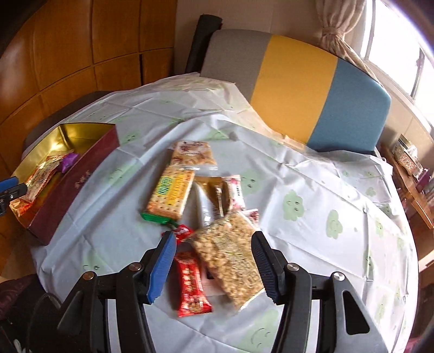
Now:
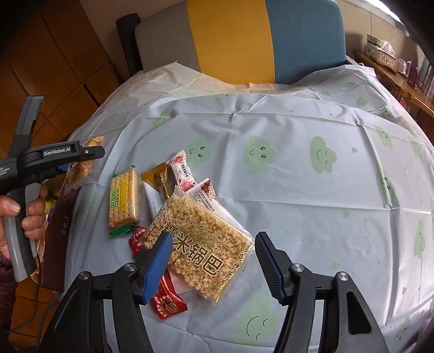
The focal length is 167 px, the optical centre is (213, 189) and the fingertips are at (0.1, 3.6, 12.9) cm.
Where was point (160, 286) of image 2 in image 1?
[193, 285]
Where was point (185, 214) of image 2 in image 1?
[242, 232]
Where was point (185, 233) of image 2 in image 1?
[238, 247]
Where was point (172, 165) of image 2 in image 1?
[228, 184]
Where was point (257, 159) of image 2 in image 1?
[291, 210]
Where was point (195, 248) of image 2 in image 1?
[243, 261]
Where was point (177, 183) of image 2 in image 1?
[230, 201]
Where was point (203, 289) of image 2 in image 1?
[236, 296]
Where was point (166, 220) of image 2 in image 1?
[224, 230]
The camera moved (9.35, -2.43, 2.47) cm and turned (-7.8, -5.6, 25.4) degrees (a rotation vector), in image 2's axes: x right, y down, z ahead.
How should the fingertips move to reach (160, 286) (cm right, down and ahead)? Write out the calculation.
Match in image 1: (193, 285)
Lens distortion: too large to triangulate
Estimated depth ≈ 14.9 cm
Right of the camera ≈ -5.6 cm
Down from the camera ≈ 10.2 cm
From the fingertips = (right, down, depth) - fingertips = (-5.6, 10.2, 14.9) - (0.1, 3.6, 12.9) = (-5.7, 6.6, 2.0) cm
Between the fingers? no
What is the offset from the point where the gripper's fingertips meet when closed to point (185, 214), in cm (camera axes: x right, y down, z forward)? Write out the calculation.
Match in image 1: (242, 232)
Lens distortion: small
With the camera's turn undone = (242, 232) rotated by (7.8, 5.6, -25.4) degrees = (269, 190)
Disparity in x = 269 - 185 = 84 px
Pixels from centre = 269 - 213 = 56 px
Depth = (focal length * move right - pixels from centre * move ahead) / disparity = (167 * 9.35 - 56 * 2.47) / 84 = (1561.45 - 138.32) / 84 = 1423.13 / 84 = 16.9 cm
Right of the camera = (x - centre x) * depth / focal length = (185 - 213) * 16.9 / 167 = -2.8 cm
Down from the camera = (y - centre y) * depth / focal length = (214 - 189) * 16.9 / 167 = 2.5 cm
From the fingertips = (right, down, depth) - fingertips = (-2.8, 2.5, 16.9) - (0.1, 3.6, 12.9) = (-2.9, -1.1, 4.0) cm
Between the fingers? no
